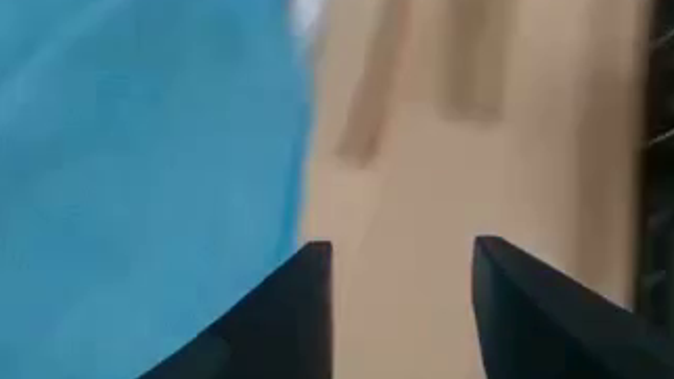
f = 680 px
[INFO] proximity winner pixel 310,264 vs pixel 530,126: pixel 310,264
[INFO] pixel 225,160 distance from lens: 24.2 cm
[INFO] estimated depth of pixel 457,120: 25.6 cm
[INFO] pixel 610,191 distance to camera: 25.6 cm
[INFO] pixel 164,70 z distance from camera: 24.8 cm
